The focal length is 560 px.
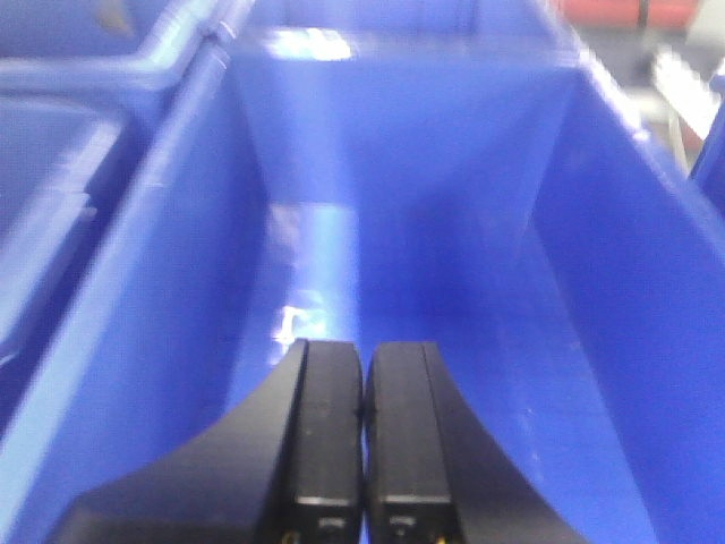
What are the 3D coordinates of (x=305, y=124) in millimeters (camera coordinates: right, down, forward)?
(-41, -116, 523)

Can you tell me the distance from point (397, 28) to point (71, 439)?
813 millimetres

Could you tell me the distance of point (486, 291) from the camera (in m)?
0.506

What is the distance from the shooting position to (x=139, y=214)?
31.7cm

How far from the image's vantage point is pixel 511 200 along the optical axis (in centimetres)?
57.7

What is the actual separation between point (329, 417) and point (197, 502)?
0.034 m

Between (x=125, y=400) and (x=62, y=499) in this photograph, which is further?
(x=125, y=400)

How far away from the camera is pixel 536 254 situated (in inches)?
21.46

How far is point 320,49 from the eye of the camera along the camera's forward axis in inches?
19.62

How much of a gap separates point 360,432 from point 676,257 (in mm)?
326

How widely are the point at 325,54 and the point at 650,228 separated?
0.968 ft

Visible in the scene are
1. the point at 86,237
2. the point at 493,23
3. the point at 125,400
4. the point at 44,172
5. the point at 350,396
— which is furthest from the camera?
the point at 493,23

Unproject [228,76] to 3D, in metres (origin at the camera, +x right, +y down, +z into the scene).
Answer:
(-0.104, -0.148, 0.483)

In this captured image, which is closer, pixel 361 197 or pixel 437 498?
pixel 437 498

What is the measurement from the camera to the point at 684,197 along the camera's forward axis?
1.154 ft

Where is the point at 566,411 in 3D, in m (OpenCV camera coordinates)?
(0.160, 0.120, 0.412)

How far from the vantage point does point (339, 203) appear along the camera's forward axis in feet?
1.917

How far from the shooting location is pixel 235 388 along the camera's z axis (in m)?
0.420

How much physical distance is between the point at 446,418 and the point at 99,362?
0.670 ft

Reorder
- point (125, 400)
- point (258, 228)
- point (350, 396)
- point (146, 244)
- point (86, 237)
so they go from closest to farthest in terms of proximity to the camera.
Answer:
point (350, 396)
point (125, 400)
point (146, 244)
point (86, 237)
point (258, 228)

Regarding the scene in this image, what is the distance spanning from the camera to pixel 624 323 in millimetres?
403

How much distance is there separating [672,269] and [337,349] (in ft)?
1.029

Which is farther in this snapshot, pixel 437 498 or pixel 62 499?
pixel 62 499
